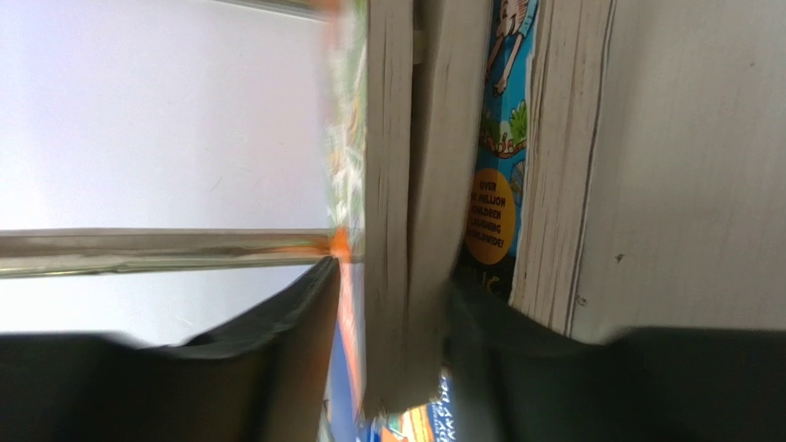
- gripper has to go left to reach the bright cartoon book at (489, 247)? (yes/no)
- No.
